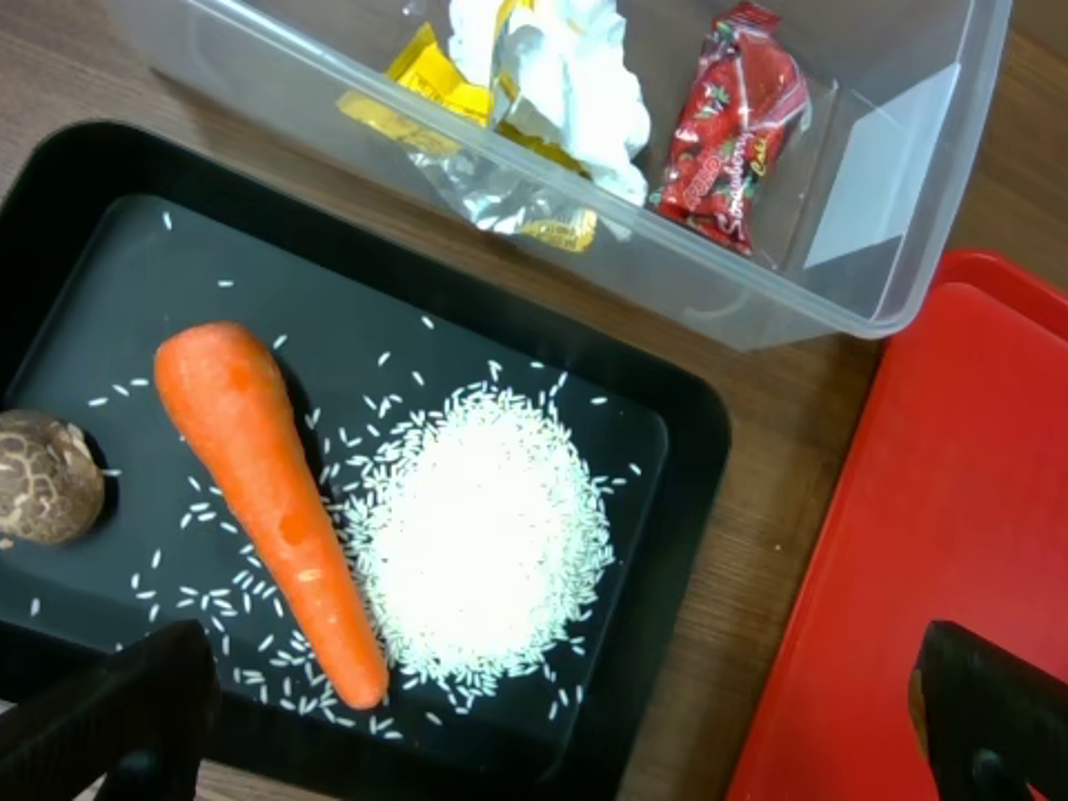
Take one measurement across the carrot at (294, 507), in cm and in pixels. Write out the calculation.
Actual span: about 13.2 cm
Opposite edges: (187, 331), (380, 648)
Span in pixels = sqrt((380 - 187)^2 + (648 - 331)^2) = 371 px
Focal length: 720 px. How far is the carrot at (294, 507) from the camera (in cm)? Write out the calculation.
Depth = focal length * actual span / span in pixels = 720 * 13.2 / 371 = 25.6 cm
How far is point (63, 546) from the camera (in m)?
0.260
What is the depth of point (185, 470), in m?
0.272
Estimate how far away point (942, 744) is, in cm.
8.9
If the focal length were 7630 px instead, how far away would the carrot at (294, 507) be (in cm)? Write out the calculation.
Depth = focal length * actual span / span in pixels = 7630 * 13.2 / 371 = 271.5 cm
